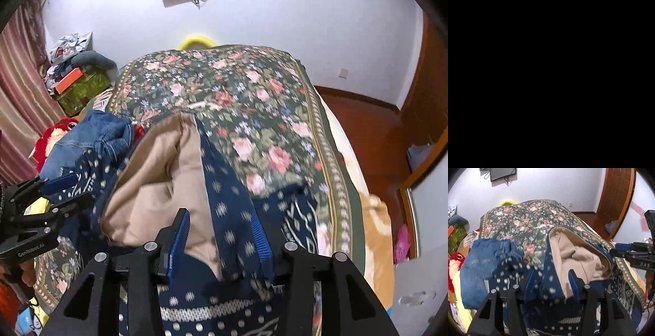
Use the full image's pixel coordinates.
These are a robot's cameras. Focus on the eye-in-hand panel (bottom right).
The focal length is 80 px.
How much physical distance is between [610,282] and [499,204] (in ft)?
5.080

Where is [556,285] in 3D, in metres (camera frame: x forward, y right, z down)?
(0.143, 0.009, 0.067)

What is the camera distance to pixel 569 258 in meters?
0.239

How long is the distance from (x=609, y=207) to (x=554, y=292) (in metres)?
2.104

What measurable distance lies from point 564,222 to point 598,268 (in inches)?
14.69

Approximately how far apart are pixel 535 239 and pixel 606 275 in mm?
300

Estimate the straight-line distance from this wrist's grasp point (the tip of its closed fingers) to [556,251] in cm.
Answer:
7.8

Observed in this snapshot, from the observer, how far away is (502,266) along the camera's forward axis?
156mm

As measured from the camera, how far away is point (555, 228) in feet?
0.824

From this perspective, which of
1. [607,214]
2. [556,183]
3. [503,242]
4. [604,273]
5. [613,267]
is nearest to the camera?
[613,267]

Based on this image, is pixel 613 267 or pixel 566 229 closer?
pixel 613 267

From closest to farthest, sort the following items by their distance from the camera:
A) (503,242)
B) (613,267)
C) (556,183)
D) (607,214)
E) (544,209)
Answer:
(613,267) < (503,242) < (544,209) < (556,183) < (607,214)

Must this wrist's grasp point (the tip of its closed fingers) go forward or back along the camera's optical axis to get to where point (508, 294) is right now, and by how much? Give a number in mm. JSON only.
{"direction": "back", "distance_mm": 71}

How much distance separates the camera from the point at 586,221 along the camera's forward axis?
5.090 ft

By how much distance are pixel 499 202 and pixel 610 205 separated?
2267mm

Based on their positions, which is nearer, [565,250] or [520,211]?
[565,250]

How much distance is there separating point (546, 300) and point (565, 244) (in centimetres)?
18.6

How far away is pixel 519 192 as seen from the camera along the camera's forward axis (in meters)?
0.928

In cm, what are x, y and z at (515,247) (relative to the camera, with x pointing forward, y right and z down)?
(25.9, -12.8, -1.2)

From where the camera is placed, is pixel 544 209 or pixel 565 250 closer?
pixel 565 250

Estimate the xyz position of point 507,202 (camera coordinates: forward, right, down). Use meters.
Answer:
(0.956, -0.717, -0.795)

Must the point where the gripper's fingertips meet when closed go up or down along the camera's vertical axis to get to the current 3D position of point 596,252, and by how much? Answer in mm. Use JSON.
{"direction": "up", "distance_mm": 32}

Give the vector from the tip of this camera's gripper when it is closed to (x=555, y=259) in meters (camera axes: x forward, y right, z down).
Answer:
(0.052, 0.010, -0.015)

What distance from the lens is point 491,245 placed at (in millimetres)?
220

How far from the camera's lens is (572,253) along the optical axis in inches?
9.26

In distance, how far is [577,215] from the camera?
1.672 metres

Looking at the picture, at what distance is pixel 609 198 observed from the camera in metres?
1.164
